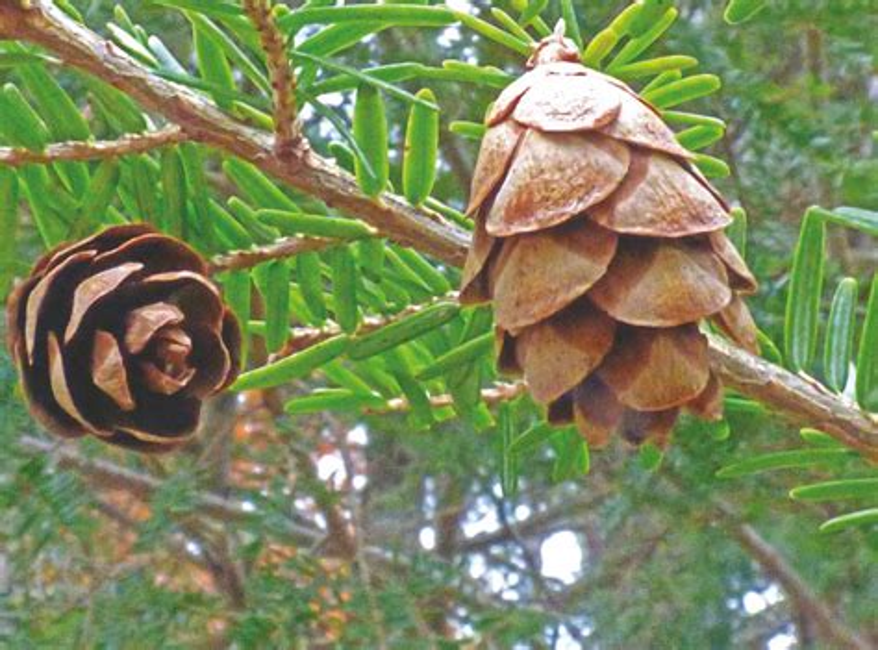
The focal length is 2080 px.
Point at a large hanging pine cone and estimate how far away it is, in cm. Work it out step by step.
Pixel: (602, 254)
Edge pixels: (536, 50), (662, 439)
Apparent size = √((662 − 536)² + (439 − 50)²) = 409 px
True size ≈ 2.0 cm
Distance = focal length × true size / apparent size = 2080 × 2.0 / 409 = 10.2 cm
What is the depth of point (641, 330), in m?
0.10
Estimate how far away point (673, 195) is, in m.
0.10
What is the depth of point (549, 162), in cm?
10.2
